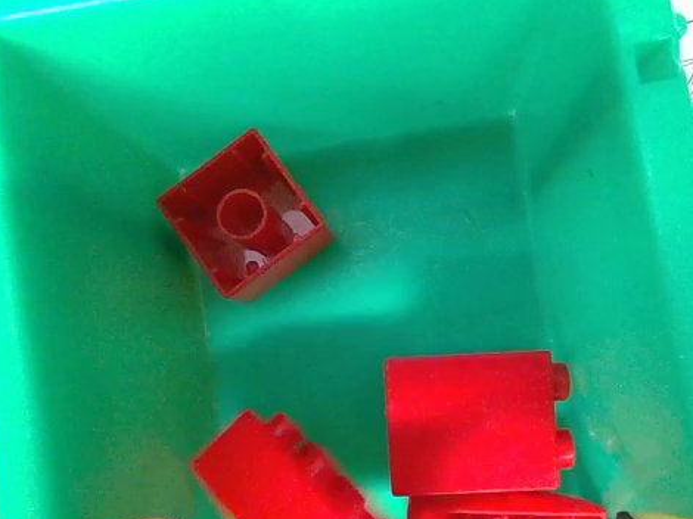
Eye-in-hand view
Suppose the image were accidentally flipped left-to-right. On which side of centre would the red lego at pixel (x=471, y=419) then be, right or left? left
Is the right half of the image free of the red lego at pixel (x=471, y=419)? no
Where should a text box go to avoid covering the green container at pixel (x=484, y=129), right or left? left
